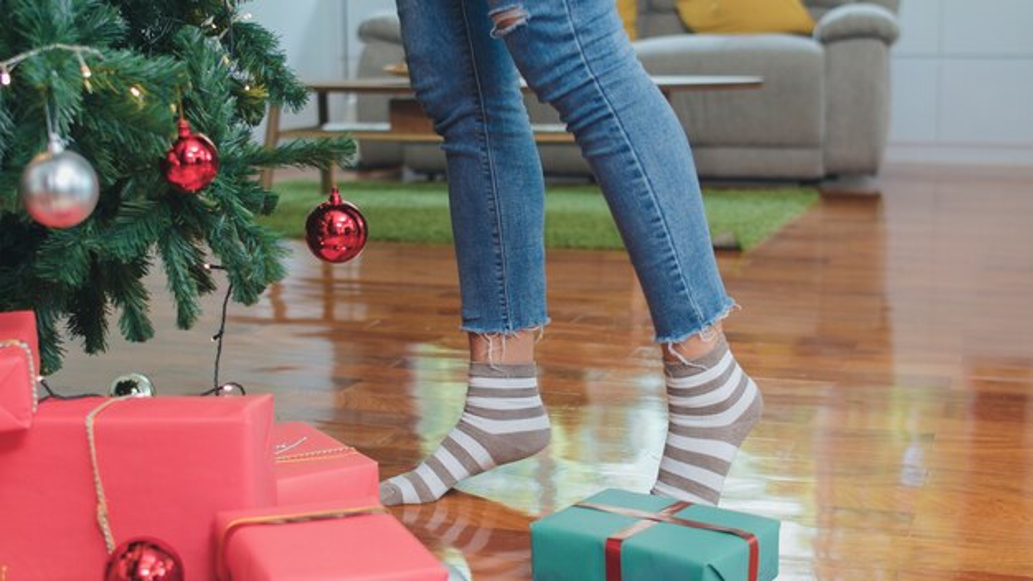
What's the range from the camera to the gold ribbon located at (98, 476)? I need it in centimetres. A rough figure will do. ~231 centimetres.
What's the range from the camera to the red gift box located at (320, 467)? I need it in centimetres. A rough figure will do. ~254 centimetres.
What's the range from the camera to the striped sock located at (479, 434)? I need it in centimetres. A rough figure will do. ~276 centimetres.
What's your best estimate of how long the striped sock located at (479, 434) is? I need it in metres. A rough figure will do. ~0.24 metres.
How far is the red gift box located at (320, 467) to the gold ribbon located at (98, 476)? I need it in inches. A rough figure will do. ~12 inches.
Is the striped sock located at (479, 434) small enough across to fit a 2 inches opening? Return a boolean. False
